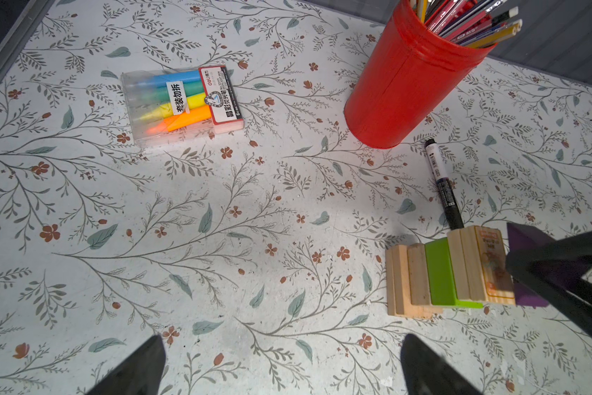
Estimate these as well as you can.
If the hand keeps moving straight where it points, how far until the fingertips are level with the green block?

The approach-axis offset between the TCP and the green block is 0.126m.

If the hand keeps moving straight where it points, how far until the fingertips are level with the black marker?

The approach-axis offset between the TCP and the black marker is 0.270m.

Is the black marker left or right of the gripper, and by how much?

The side-to-side move that centers the gripper on the black marker is 0.242m right.

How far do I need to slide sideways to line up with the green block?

To line the gripper up with the green block, it needs to move 0.159m right.

